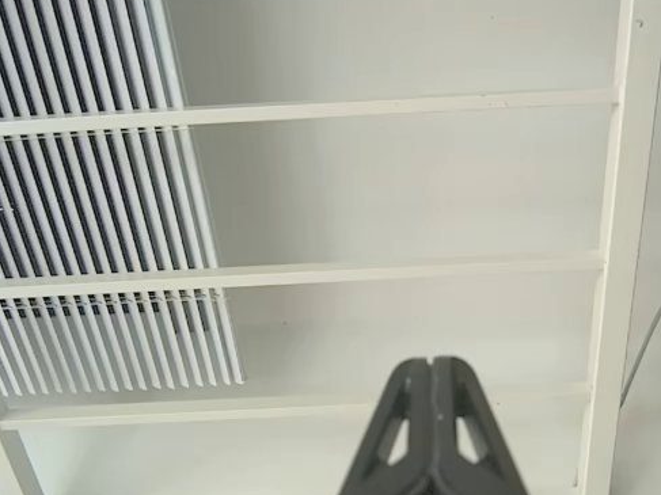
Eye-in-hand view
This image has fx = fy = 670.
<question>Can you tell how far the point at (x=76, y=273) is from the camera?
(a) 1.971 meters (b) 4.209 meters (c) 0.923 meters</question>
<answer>c</answer>
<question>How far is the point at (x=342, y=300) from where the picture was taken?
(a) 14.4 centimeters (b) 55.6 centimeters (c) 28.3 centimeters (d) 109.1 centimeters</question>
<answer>d</answer>
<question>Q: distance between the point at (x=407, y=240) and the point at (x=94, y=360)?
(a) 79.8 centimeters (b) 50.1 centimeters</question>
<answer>b</answer>
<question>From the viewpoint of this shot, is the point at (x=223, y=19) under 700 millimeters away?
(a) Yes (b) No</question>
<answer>b</answer>
